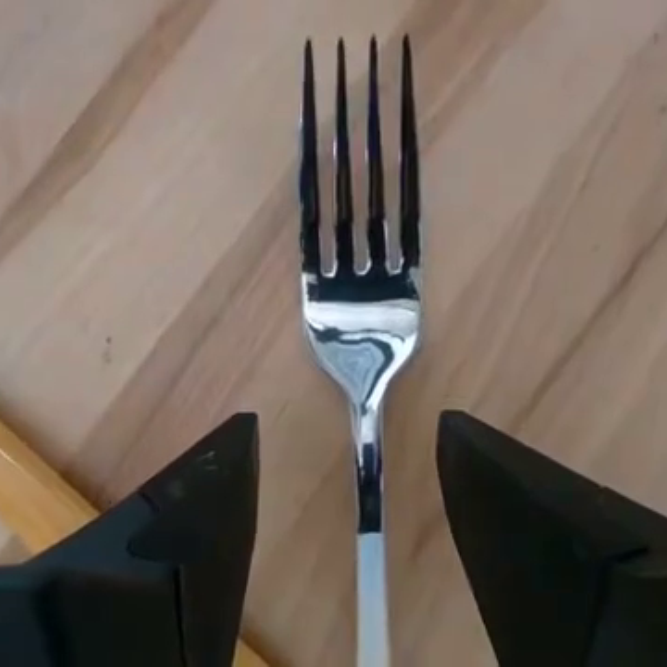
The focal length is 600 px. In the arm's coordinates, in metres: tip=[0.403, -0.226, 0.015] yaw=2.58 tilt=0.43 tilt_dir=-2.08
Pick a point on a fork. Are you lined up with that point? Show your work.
Fork: at (362, 304)
Going straight down, the gripper lands at: (346, 438)
Gap right in the image ≈ 0.003 m
Gap up in the image ≈ 0.028 m
Image right, in the arm's axes = (cos(yaw), sin(yaw)) = (cos(2.58), sin(2.58)) = (-0.846, 0.533)
Image up, in the arm's axes = (-sin(yaw), cos(yaw)) = (-0.533, -0.846)
Move = gap right × image right + gap up × image up = 0.003 × (-0.846, 0.533) + 0.028 × (-0.533, -0.846) = (-0.017, -0.022) m
Target = tip + move = (0.403, -0.226) + (-0.017, -0.022) = (0.386, -0.248) m
Distance to move = √((-0.017)² + (-0.022)²) = 0.028 m
Lined up (within 0.02 m)? 0.028 ≥ 0.02, so no
